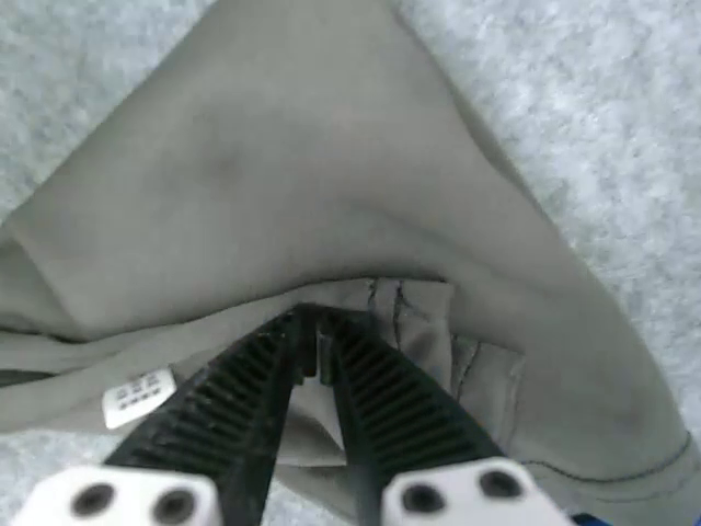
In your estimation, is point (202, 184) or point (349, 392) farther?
point (202, 184)

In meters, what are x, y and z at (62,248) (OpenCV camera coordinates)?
(-0.076, -0.003, 0.136)

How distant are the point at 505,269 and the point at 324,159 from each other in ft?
0.177

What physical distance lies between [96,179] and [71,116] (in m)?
0.018

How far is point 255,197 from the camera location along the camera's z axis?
12.7cm

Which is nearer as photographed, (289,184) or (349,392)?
(349,392)

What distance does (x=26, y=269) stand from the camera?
0.457ft

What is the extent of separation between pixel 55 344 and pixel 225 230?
0.063 metres

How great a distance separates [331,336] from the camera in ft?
0.394

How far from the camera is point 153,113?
0.385 feet

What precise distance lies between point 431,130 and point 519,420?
3.59 inches

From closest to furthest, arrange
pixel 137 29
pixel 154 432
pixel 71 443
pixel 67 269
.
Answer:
1. pixel 154 432
2. pixel 137 29
3. pixel 67 269
4. pixel 71 443

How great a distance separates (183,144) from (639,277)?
126mm

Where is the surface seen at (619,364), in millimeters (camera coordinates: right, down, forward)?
(76, 30, 138)

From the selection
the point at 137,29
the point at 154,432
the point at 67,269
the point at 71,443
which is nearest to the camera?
the point at 154,432

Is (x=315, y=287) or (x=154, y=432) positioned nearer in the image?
(x=154, y=432)

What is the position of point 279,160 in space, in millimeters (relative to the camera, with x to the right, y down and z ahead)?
(-16, -24, 121)

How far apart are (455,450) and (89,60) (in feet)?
0.391

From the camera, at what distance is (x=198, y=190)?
0.126 meters

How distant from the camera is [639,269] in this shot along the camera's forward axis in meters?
0.137

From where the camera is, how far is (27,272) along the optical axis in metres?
0.140

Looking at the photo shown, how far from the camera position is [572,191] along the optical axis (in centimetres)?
12.7

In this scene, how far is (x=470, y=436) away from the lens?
0.089m
